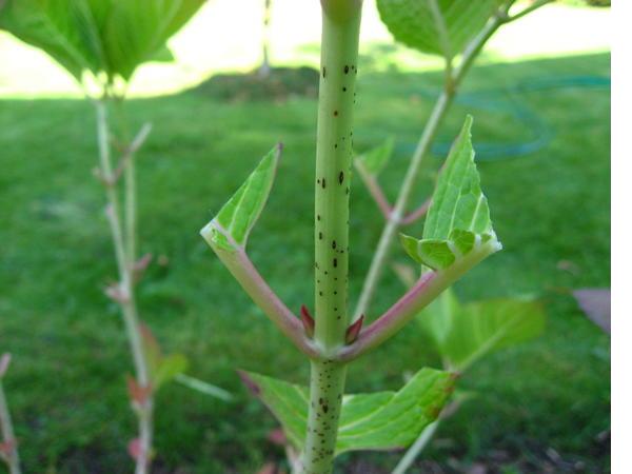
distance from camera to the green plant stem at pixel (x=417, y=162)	38.9 cm
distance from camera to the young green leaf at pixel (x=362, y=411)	31.2 cm
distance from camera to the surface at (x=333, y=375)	27.3 cm
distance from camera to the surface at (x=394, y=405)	30.3 cm
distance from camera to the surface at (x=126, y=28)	39.3 cm
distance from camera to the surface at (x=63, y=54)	40.1 cm
